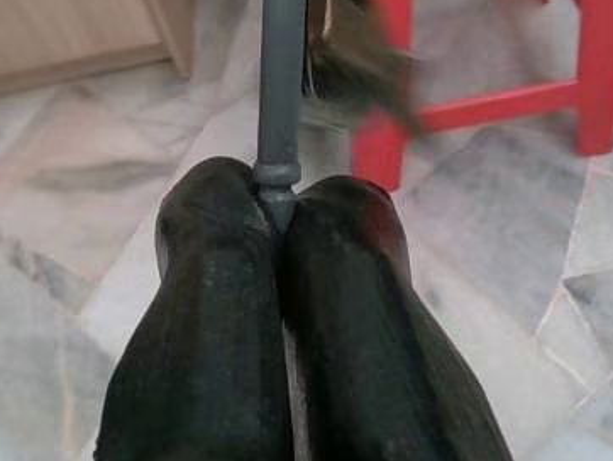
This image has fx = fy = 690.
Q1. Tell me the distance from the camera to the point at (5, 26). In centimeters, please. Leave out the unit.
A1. 99.3

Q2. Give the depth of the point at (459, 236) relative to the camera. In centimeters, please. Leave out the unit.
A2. 90.0

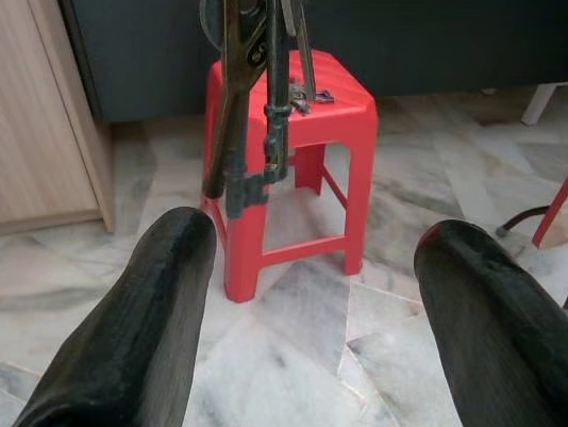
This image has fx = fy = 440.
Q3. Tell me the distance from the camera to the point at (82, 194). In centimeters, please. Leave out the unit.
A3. 99.7

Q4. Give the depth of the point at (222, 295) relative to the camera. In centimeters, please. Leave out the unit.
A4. 98.5

